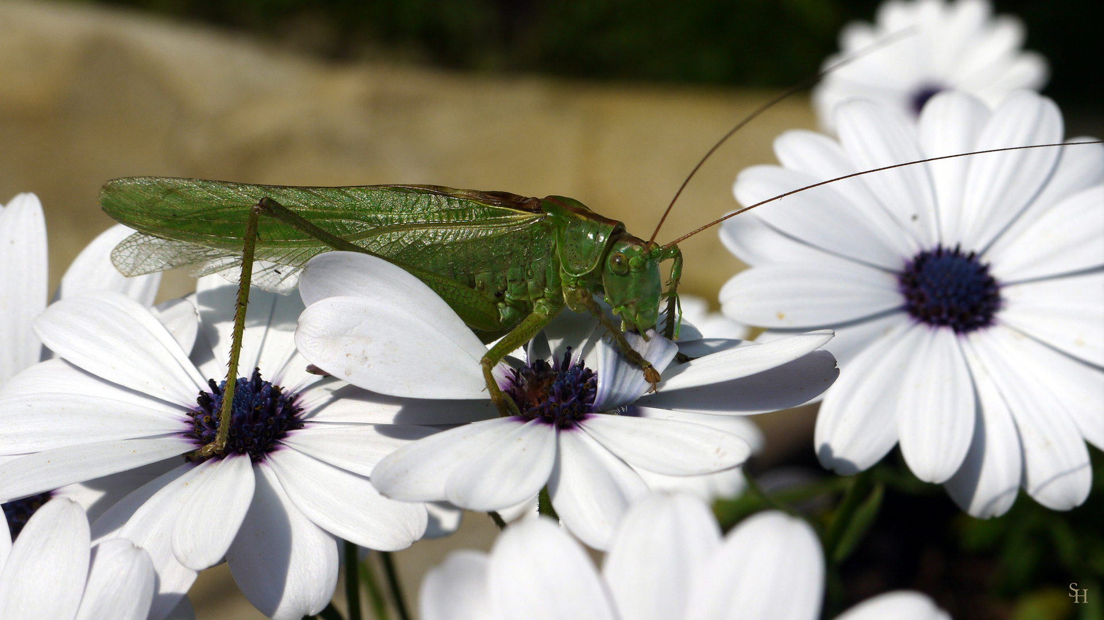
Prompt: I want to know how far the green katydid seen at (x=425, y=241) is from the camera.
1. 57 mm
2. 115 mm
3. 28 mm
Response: 2. 115 mm

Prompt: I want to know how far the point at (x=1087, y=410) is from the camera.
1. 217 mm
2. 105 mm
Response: 2. 105 mm

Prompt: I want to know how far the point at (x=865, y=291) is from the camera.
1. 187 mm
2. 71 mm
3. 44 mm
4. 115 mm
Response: 4. 115 mm

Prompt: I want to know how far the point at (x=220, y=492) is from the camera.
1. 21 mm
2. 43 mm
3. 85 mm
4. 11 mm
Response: 3. 85 mm

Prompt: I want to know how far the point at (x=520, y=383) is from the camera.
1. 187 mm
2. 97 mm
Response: 2. 97 mm

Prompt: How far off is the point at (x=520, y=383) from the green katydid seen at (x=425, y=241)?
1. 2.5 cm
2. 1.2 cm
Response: 1. 2.5 cm

